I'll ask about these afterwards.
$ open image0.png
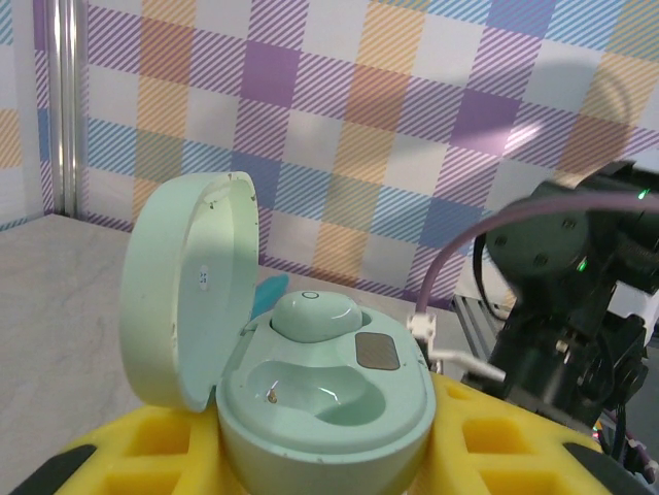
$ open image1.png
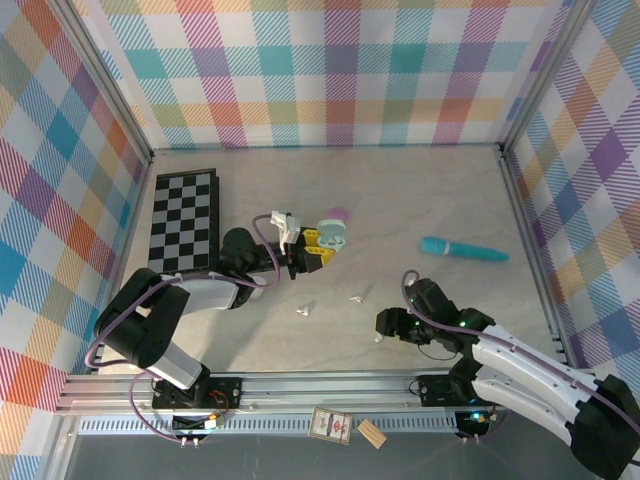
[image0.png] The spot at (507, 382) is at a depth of 27.1 centimetres.
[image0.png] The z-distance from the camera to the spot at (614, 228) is 25.4 centimetres.
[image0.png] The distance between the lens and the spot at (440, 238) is 70.6 centimetres.
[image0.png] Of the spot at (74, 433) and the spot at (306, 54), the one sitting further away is the spot at (306, 54).
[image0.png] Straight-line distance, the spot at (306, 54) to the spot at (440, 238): 37.7 centimetres.
